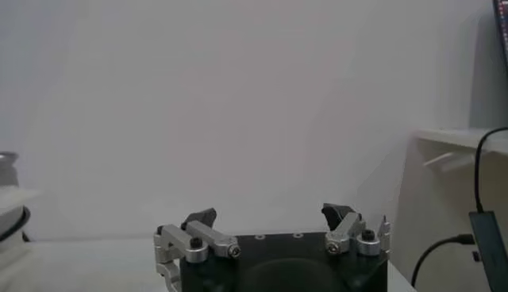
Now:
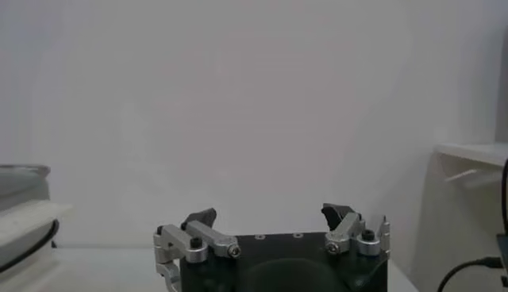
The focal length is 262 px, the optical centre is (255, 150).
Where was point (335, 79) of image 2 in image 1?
[318, 65]
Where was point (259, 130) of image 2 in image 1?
[242, 116]
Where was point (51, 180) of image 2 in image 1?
[21, 169]
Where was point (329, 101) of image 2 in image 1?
[311, 86]
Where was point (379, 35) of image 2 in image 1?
[360, 20]
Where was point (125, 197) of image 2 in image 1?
[104, 187]
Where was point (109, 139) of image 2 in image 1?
[84, 126]
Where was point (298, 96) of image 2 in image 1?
[281, 81]
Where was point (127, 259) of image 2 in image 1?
[107, 250]
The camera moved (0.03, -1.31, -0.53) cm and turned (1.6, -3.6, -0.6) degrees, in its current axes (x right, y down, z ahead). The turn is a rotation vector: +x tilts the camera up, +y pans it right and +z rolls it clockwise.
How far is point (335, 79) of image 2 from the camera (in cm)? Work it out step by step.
Same point in image 1: (318, 65)
Lens distortion: small
Corrected for the turn = (318, 65) rotated by (-1.6, 3.6, 0.6) degrees = (336, 72)
Disparity in y = 72 − 79 = -7 px, too small to triangulate
Estimated depth ≈ 54.6 cm
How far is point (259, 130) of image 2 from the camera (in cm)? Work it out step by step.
Same point in image 1: (242, 116)
Lens distortion: small
Corrected for the turn = (242, 116) rotated by (-1.6, 3.6, 0.6) degrees = (259, 123)
Disparity in y = 123 − 130 = -7 px, too small to triangulate
Estimated depth ≈ 56.8 cm
